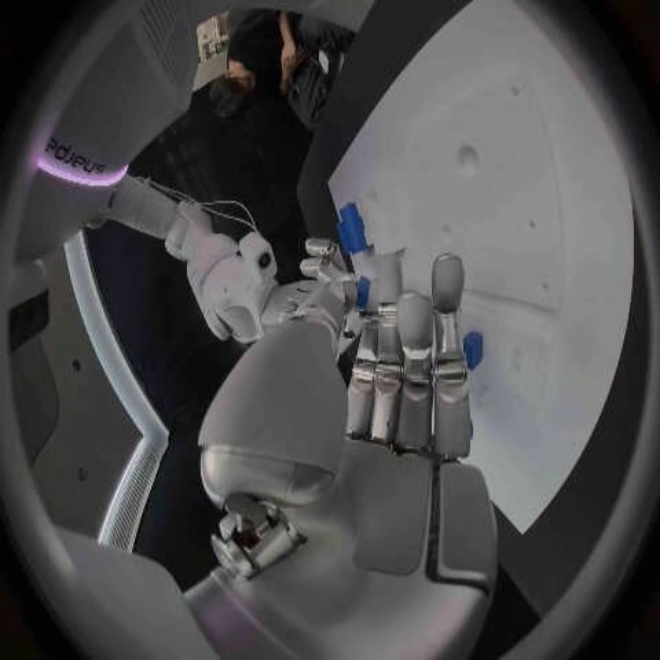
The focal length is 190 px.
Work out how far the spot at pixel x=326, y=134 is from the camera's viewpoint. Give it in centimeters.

Its depth is about 26.8 centimeters.

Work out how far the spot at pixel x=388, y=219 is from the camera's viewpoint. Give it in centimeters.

Its depth is about 18.6 centimeters.

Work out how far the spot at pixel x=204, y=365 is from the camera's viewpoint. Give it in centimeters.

Its depth is about 140.5 centimeters.

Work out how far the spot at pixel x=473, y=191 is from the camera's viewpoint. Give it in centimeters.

Its depth is about 9.1 centimeters.

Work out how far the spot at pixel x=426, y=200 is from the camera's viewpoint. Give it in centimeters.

Its depth is about 13.6 centimeters.

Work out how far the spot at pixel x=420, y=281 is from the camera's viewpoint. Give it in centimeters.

Its depth is about 19.4 centimeters.

